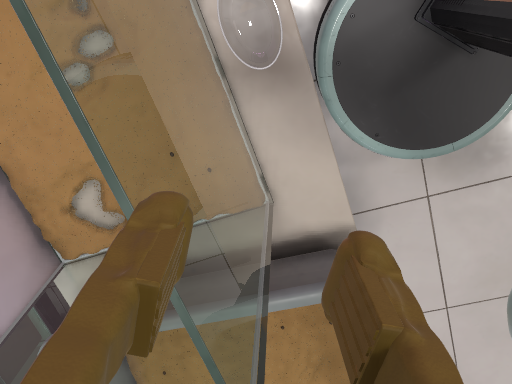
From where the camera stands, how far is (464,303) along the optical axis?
133.5 centimetres

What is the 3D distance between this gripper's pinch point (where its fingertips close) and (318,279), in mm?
420

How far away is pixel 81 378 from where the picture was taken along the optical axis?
0.231 feet

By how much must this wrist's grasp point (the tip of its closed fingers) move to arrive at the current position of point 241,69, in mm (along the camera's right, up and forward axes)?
(-19, 168, 398)

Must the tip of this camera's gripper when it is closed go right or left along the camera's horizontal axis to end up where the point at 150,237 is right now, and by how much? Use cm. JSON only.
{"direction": "left", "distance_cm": 2.8}

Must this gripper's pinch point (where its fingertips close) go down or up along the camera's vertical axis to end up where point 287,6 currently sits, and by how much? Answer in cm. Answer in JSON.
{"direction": "up", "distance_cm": 23.1}

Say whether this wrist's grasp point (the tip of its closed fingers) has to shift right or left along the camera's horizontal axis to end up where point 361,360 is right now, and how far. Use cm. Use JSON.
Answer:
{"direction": "right", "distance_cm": 2.4}

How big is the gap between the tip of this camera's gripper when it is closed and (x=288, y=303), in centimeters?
36.6

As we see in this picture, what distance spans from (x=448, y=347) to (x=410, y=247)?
410mm

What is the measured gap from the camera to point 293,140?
0.566 meters

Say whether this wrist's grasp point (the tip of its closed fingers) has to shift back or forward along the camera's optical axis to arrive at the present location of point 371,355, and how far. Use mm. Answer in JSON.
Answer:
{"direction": "back", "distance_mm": 32}

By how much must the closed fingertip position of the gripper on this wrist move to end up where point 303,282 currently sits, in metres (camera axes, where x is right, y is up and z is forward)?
(0.057, -0.092, 0.406)

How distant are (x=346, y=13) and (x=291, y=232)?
0.462 metres

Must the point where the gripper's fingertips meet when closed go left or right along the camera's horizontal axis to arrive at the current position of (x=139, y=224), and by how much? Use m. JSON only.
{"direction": "left", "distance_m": 0.032}

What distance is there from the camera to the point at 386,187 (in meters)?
1.190

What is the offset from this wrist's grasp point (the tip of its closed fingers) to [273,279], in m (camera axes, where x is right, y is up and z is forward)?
(0.022, -0.094, 0.436)

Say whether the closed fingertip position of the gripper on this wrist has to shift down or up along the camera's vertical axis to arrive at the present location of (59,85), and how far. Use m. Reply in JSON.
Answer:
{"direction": "up", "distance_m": 0.065}

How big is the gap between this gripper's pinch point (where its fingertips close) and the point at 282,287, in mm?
420

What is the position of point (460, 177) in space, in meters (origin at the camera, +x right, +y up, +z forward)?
(0.543, 0.039, 1.166)

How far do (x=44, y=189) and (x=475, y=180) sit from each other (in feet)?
3.417
